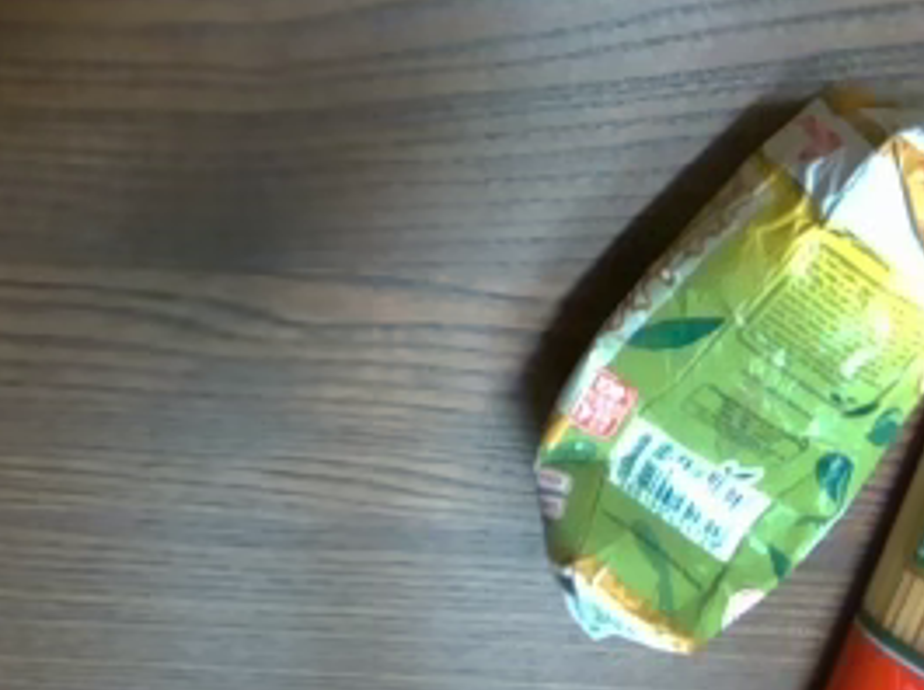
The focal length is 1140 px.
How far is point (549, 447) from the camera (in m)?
0.271
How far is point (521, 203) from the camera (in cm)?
28.0
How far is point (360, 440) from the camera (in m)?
0.302
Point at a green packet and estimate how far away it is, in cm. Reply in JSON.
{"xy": [772, 350], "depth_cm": 24.4}
